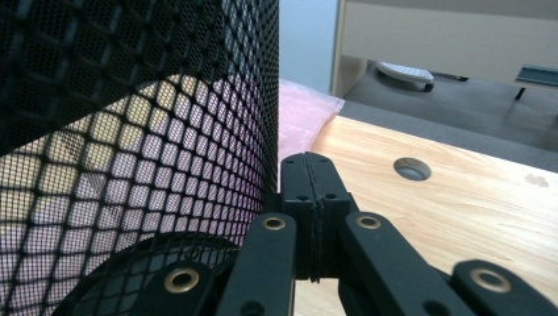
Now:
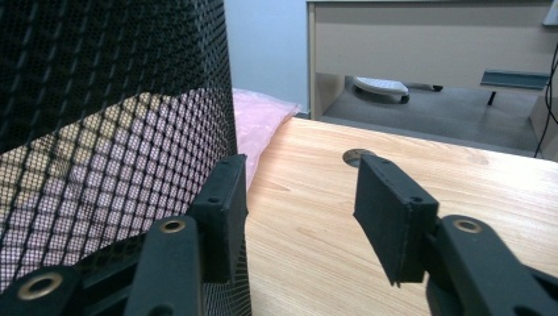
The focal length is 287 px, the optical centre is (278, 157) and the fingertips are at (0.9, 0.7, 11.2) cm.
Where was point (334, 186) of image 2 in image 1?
[388, 199]
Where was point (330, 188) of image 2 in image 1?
[385, 201]
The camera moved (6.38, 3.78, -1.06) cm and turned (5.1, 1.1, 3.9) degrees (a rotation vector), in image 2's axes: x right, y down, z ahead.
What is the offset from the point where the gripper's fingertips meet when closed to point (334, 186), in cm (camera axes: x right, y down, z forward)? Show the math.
Match in image 1: (388, 199)
Lens distortion: small
Corrected for the turn = (388, 199) rotated by (-5.1, -1.1, -3.9) degrees = (387, 218)
Shift in x = 387 - 334 = 53 px
Pixels from centre = 387 - 278 = 109 px
Depth = (focal length · move right - pixels from centre · move ahead) / shift = (287 · 6.38 - 109 · (-1.06)) / 53 = (1831.06 - (-115.54)) / 53 = 1946.6 / 53 = 36.7 cm
Right of the camera = (x - centre x) · depth / focal length = (334 - 278) · 36.7 / 287 = 7.2 cm
Down from the camera = (y - centre y) · depth / focal length = (186 - 157) · 36.7 / 287 = 3.7 cm
Offset = (right, down, depth) - fingertips = (7.2, 3.7, 36.7) - (0.9, 0.7, 11.2) = (6.3, 3.0, 25.5) cm
Between the fingers? no
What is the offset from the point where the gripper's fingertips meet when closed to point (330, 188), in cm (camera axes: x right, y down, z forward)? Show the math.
Match in image 1: (385, 201)
Lens distortion: small
Corrected for the turn = (385, 201) rotated by (-5.1, -1.1, -3.9) degrees = (384, 220)
Shift in x = 384 - 330 = 54 px
Pixels from centre = 384 - 278 = 106 px
Depth = (focal length · move right - pixels from centre · move ahead) / shift = (287 · 6.38 - 106 · (-1.06)) / 54 = (1831.06 - (-112.36)) / 54 = 1943.42 / 54 = 36.0 cm
Right of the camera = (x - centre x) · depth / focal length = (330 - 278) · 36.0 / 287 = 6.5 cm
Down from the camera = (y - centre y) · depth / focal length = (188 - 157) · 36.0 / 287 = 3.9 cm
Offset = (right, down, depth) - fingertips = (6.5, 3.9, 36.0) - (0.9, 0.7, 11.2) = (5.6, 3.2, 24.8) cm
Between the fingers? no
